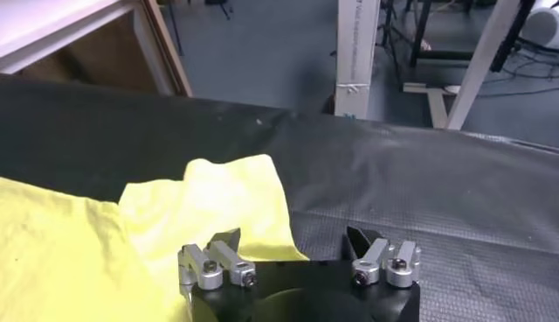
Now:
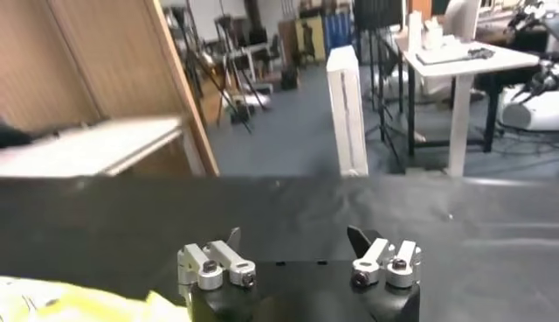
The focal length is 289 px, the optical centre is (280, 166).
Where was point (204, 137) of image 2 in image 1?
[162, 21]
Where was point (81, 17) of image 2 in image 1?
out of view
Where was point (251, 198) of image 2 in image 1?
[214, 145]
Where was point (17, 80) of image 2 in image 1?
out of view
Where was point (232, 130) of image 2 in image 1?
[206, 12]
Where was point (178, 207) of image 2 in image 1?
[95, 150]
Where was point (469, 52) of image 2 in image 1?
out of view
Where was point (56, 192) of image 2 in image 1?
out of view
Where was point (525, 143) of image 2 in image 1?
[538, 64]
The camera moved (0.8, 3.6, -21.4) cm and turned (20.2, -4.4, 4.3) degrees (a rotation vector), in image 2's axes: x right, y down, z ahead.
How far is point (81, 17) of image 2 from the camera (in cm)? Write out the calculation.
Same point in image 1: out of view, so can't triangulate
Depth ≈ 146.3 cm
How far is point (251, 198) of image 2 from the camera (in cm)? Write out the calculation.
Same point in image 1: (214, 145)
Lens distortion: small
Without the rotation = (214, 145) rotated by (-20.2, 4.4, -4.3) degrees = (238, 253)
Parallax in y = 253 - 198 = 55 px
Pixels from centre = 253 - 166 = 87 px
Depth = (focal length · move down - pixels from centre · move ahead) / parallax = (289 · 3.6 - 87 · (-21.4)) / 55 = (1040.4 - (-1861.8)) / 55 = 2902.2 / 55 = 52.8 cm
